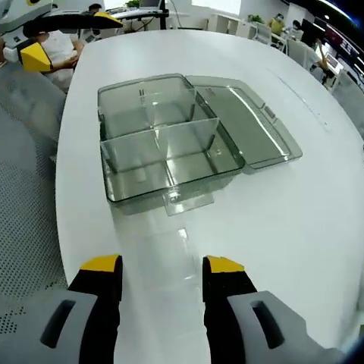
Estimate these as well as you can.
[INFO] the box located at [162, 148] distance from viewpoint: 16 cm
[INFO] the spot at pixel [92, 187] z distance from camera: 16 cm
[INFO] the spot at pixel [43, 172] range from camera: 19 cm
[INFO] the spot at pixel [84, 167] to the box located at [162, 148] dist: 10 cm
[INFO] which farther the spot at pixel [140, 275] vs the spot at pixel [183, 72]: The spot at pixel [183, 72]
